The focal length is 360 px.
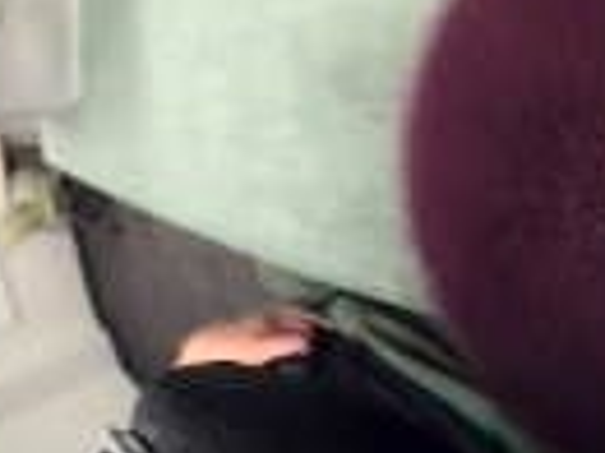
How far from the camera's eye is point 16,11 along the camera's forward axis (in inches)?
7.91

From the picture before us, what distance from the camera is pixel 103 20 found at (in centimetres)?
21.6

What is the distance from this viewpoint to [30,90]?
0.769 feet

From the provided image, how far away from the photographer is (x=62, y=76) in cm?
25.0

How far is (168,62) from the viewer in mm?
180

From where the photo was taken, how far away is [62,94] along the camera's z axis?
0.255 meters
